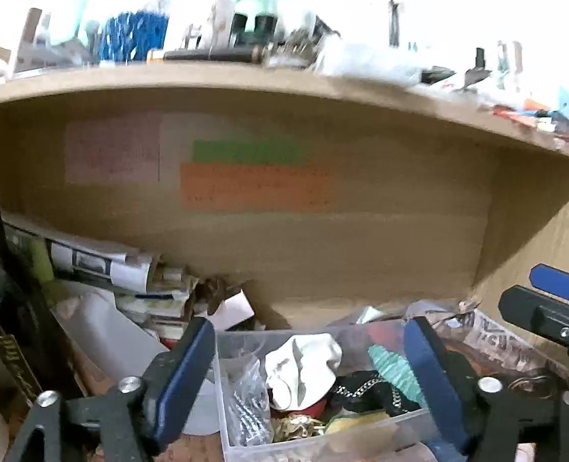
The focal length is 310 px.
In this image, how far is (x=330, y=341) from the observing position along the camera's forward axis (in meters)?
0.321

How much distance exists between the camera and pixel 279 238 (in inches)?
17.35

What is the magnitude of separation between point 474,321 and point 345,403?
14.88 inches

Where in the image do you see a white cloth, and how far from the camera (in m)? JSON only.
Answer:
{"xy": [302, 370], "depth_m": 0.294}

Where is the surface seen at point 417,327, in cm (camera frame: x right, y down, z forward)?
(4.8, 3.5, 10.3)

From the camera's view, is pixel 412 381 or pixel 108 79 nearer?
pixel 108 79

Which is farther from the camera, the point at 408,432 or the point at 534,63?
the point at 534,63

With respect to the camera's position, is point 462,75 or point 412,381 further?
point 412,381

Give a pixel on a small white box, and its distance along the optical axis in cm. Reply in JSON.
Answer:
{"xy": [233, 309], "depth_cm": 37.8}

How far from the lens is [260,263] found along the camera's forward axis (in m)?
0.446

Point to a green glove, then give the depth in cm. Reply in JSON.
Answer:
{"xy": [394, 370], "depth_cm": 30.8}

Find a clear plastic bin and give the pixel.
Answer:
(310, 452)

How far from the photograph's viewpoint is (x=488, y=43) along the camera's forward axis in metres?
0.363

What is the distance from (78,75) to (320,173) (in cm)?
32.8

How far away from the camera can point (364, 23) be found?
332 mm

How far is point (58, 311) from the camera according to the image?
0.231 m

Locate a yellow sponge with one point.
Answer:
[354,423]

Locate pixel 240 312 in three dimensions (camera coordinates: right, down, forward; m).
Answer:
(-0.056, 0.102, 0.380)

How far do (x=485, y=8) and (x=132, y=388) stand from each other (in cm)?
62.7

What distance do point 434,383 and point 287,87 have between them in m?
0.176

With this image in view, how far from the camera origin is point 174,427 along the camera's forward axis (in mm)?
70

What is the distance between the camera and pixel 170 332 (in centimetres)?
33.2
